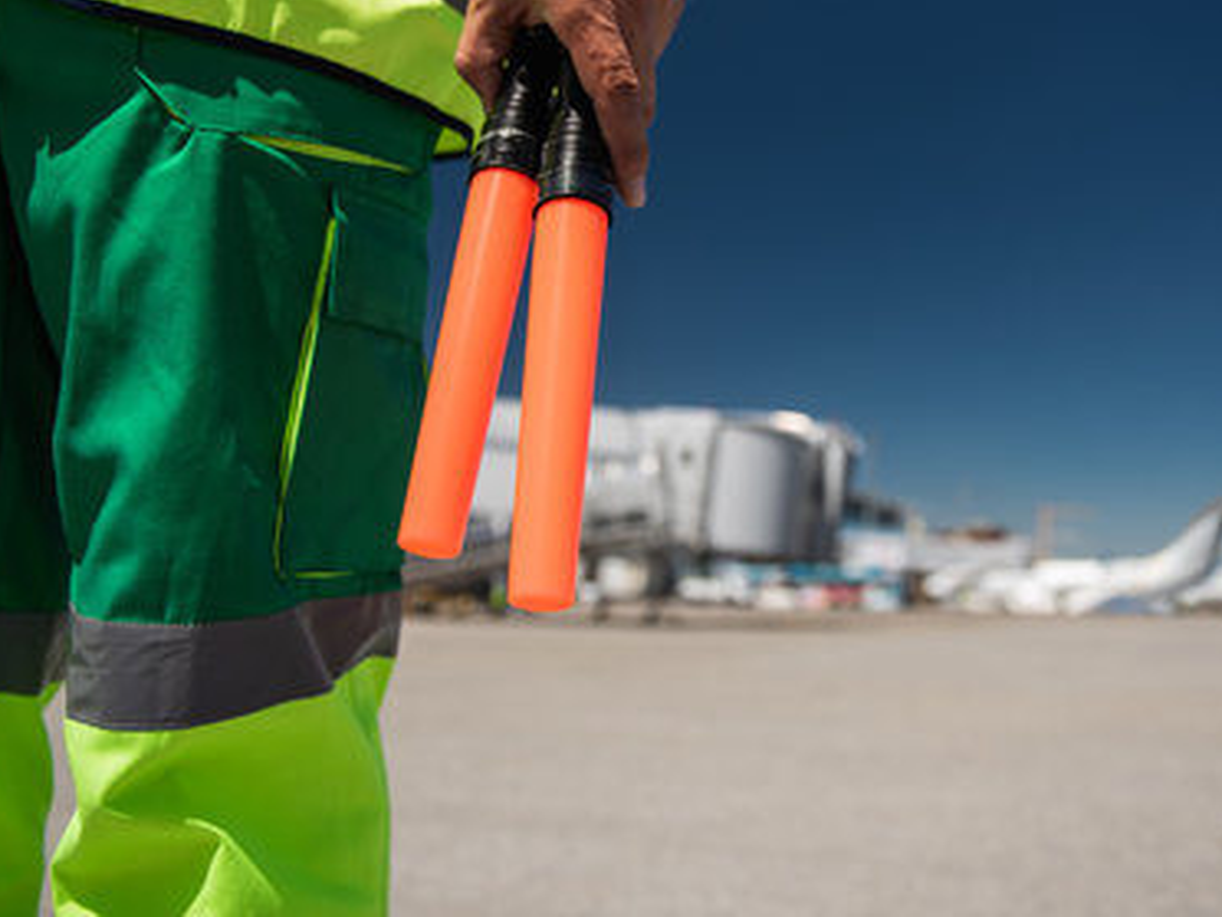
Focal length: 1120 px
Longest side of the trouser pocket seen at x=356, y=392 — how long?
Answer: Around 20.6 cm
